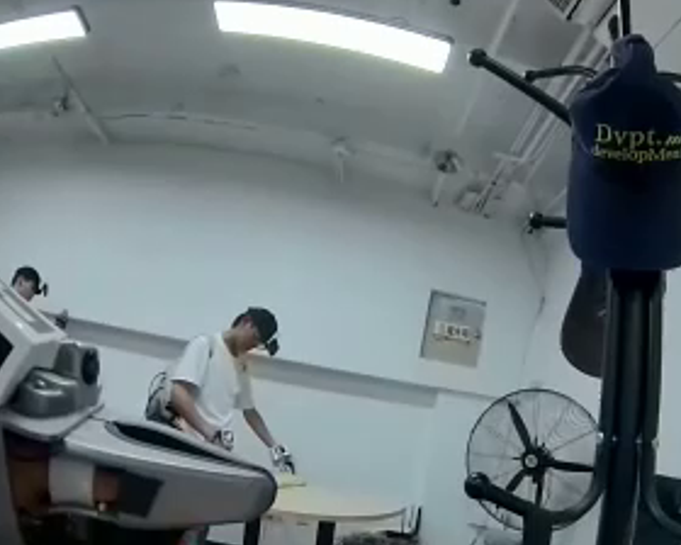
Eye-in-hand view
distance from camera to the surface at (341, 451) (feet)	7.8
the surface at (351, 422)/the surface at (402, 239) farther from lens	surface at (402, 239)
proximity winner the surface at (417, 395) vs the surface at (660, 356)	surface at (660, 356)
